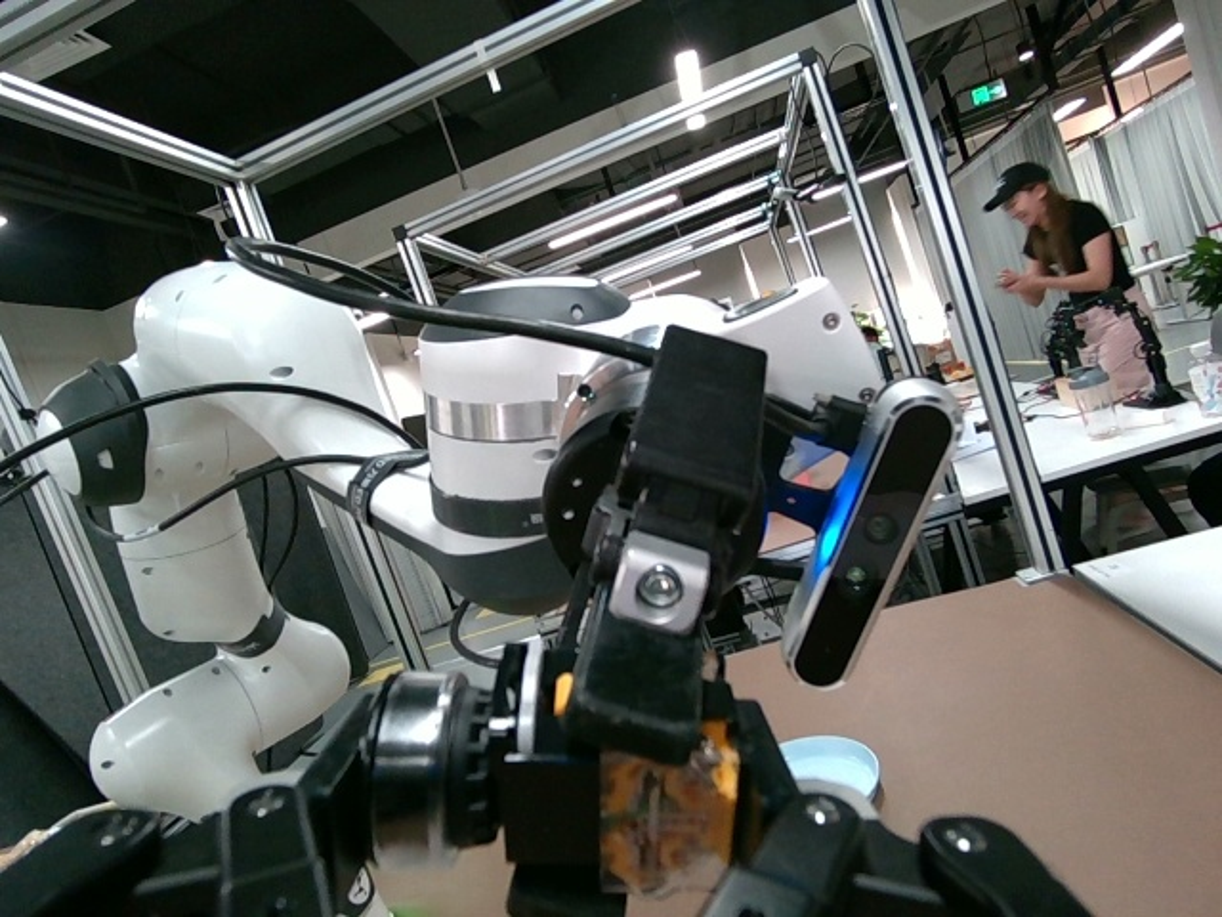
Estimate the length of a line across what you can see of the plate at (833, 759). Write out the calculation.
Real span ≈ 5.9 cm
Edges: (825, 780), (837, 735)
Span in pixels = sqrt((837 - 825)^2 + (780 - 735)^2) = 47 px
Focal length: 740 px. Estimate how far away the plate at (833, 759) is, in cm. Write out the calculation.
Depth = focal length * real span / span in pixels = 740 * 5.9 / 47 = 92.9 cm
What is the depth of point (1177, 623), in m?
0.94
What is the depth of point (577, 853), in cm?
12.2
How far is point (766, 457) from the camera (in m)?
0.21
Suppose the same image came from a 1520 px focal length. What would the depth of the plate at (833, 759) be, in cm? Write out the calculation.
Depth = focal length * real span / span in pixels = 1520 * 5.9 / 47 = 190.8 cm
